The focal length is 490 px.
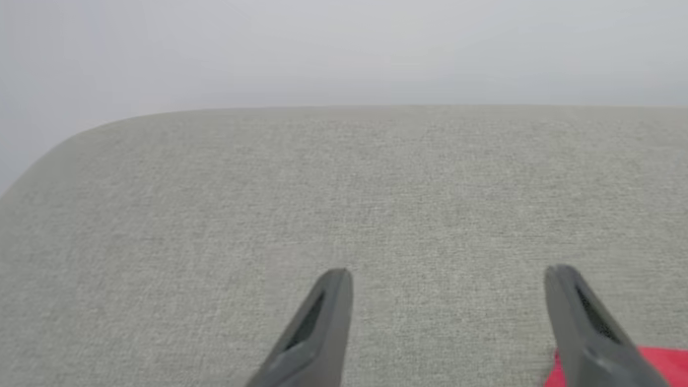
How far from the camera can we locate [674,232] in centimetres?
24.6

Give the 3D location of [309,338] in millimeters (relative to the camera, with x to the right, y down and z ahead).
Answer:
(-6, 25, 87)

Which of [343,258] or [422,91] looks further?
[422,91]

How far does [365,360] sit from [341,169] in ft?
0.49

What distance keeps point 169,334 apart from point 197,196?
108mm

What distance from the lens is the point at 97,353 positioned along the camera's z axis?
26.1 centimetres

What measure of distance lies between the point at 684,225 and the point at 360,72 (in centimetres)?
37.0

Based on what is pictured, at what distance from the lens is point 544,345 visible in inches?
8.34

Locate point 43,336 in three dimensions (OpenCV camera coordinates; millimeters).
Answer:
(-150, 73, 278)

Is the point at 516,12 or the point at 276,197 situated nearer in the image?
the point at 276,197

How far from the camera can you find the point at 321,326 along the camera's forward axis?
0.09m

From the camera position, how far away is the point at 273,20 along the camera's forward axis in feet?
1.69

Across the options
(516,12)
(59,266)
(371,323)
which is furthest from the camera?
(516,12)

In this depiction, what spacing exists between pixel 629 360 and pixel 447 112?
1.100 feet

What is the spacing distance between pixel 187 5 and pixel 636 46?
18.24 inches

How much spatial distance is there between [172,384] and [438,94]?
407 millimetres

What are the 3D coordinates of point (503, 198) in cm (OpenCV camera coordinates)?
(9.8, 0.3, 29.1)

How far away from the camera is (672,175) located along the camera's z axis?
285mm

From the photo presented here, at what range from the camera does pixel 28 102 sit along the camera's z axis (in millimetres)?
617

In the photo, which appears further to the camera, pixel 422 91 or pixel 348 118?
pixel 422 91

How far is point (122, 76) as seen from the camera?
0.58m

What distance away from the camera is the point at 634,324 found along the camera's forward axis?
0.21 metres

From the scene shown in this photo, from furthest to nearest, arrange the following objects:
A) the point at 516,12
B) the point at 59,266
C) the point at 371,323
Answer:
1. the point at 516,12
2. the point at 59,266
3. the point at 371,323
